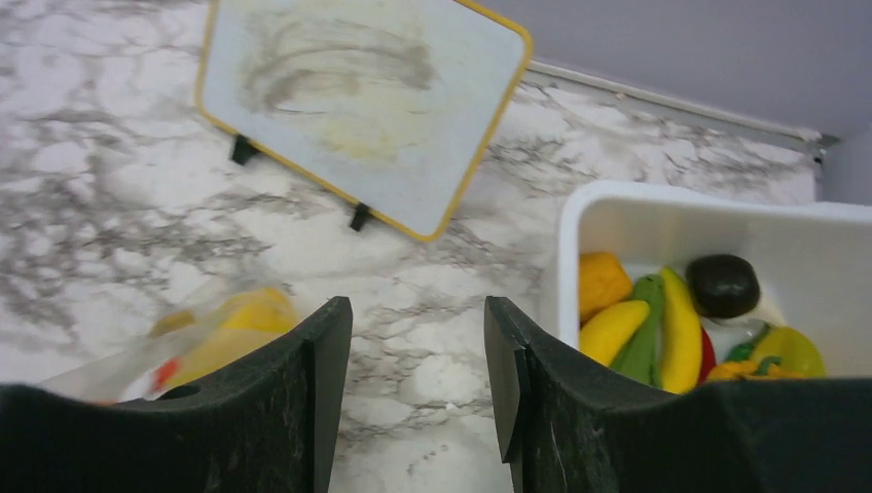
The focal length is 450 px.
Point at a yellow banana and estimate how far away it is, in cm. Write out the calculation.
Pixel: (607, 333)
Endpoints: (597, 314), (628, 339)
Span in pixels = sqrt((628 - 597)^2 + (339 - 314)^2) = 40 px
Actual span ≈ 3.2 cm
Distance = focal length * actual span / span in pixels = 450 * 3.2 / 40 = 36.0 cm
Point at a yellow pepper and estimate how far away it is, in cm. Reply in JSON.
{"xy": [725, 369], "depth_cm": 39.4}
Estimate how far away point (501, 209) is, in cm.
49.1
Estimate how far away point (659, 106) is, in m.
0.557
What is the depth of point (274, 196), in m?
0.474
